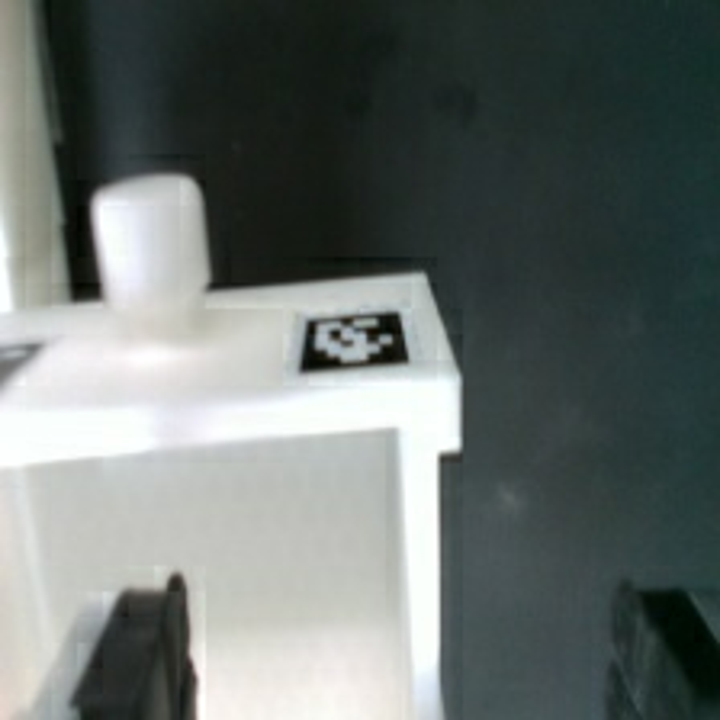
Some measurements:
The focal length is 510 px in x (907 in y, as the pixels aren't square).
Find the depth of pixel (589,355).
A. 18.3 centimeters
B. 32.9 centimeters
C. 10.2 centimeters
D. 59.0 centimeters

A

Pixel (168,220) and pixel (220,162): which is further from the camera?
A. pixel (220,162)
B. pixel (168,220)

A

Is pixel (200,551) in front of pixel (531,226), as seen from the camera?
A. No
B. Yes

B

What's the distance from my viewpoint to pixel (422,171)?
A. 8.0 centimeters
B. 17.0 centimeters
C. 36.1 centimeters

B

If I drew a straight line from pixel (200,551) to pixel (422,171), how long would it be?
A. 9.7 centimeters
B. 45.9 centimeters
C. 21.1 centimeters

A

